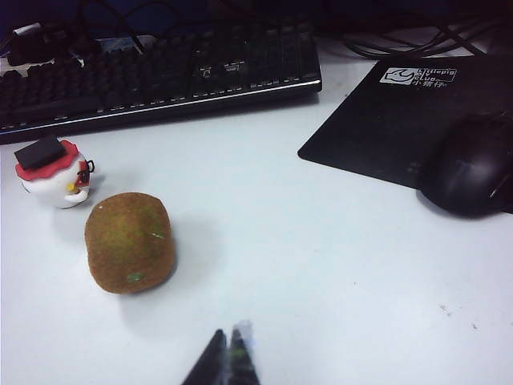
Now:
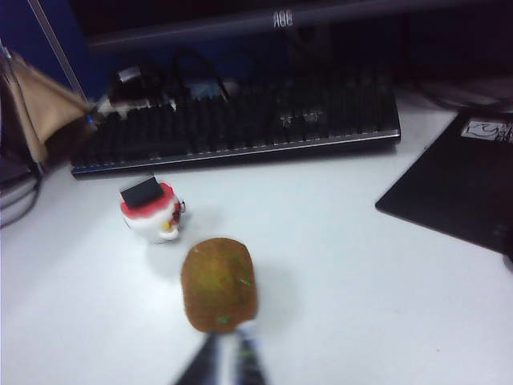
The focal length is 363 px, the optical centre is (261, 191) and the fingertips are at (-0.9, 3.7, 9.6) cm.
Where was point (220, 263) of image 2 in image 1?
[128, 217]
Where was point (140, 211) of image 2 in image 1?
[38, 172]
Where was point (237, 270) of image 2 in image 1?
[148, 224]
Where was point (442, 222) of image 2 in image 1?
[360, 164]
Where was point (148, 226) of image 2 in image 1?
[50, 188]
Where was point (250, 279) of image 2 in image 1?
[164, 233]
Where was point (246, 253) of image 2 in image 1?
[160, 206]
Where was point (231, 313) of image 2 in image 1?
[142, 269]
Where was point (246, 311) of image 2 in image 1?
[161, 266]
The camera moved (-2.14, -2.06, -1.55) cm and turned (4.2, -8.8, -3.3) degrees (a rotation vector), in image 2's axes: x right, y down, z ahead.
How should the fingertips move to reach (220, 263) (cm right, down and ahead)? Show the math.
Same point in image 1: (128, 217)
Lens distortion: small
With the camera's turn undone = (128, 217) rotated by (-4.2, 8.8, 3.3) degrees = (186, 236)
Shift in x = 186 - 220 = -34 px
Pixels from centre = 186 - 261 = -75 px
Depth = (focal length * move right - pixels from centre * move ahead) / shift = (363 * (-2.14) - (-75) * (-1.55)) / (-34) = (-776.82 - 116.25) / (-34) = -893.07 / (-34) = 26.3 cm
Right of the camera = (x - centre x) * depth / focal length = (220 - 261) * 26.3 / 363 = -3.0 cm
Down from the camera = (y - centre y) * depth / focal length = (263 - 191) * 26.3 / 363 = 5.2 cm
From the fingertips = (right, down, depth) - fingertips = (-3.0, 5.2, 26.3) - (-0.9, 3.7, 9.6) = (-2.1, 1.5, 16.7) cm
Between the fingers? no
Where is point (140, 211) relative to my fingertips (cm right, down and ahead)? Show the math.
Same point in image 1: (38, 172)
Lens distortion: small
With the camera's turn undone = (38, 172) rotated by (-4.2, 8.8, 3.3) degrees = (110, 189)
Shift in x = 110 - 140 = -30 px
Pixels from centre = 110 - 261 = -151 px
Depth = (focal length * move right - pixels from centre * move ahead) / shift = (363 * (-2.14) - (-151) * (-1.55)) / (-30) = (-776.82 - 234.05) / (-30) = -1010.87 / (-30) = 33.7 cm
Right of the camera = (x - centre x) * depth / focal length = (140 - 261) * 33.7 / 363 = -11.2 cm
Down from the camera = (y - centre y) * depth / focal length = (211 - 191) * 33.7 / 363 = 1.9 cm
From the fingertips = (right, down, depth) - fingertips = (-11.2, 1.9, 33.7) - (-0.9, 3.7, 9.6) = (-10.3, -1.8, 24.1) cm
Between the fingers? no
